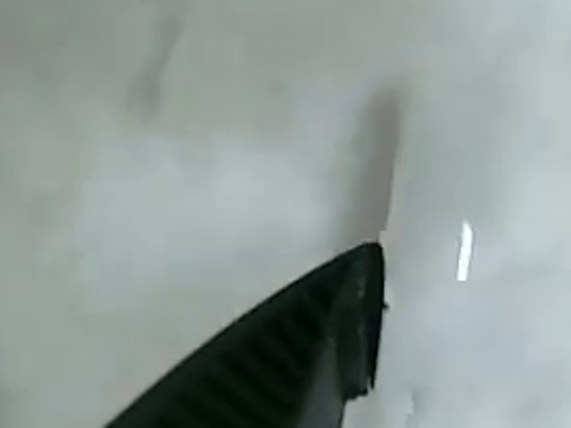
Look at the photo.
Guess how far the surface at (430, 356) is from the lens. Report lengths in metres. Its depth is about 0.16 m.
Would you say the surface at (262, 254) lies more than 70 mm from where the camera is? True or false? True.
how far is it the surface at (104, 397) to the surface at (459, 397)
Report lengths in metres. Roughly 0.06 m in a straight line.
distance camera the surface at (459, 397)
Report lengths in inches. The surface at (459, 397) sits about 6 in away.
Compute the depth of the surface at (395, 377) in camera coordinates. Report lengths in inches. That's 6 in.
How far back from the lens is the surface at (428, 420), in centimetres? About 16 cm from the camera.
